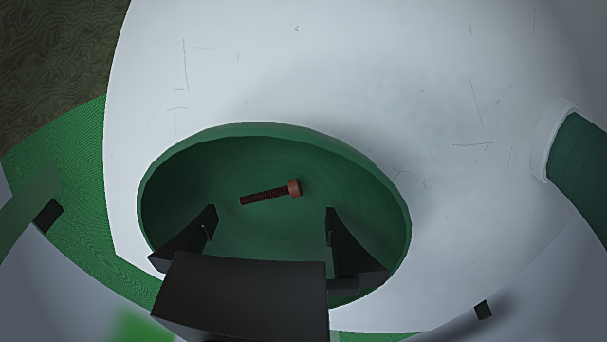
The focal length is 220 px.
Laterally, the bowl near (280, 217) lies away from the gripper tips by 0.2 inches right.
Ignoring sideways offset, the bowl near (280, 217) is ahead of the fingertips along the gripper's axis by 0.4 inches.
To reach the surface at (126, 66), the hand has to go left.
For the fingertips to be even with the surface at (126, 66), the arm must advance 0.6 inches.
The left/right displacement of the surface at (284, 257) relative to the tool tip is 0.2 inches right.
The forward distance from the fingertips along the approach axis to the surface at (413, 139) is 0.6 inches.
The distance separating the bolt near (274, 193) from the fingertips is 0.6 inches.
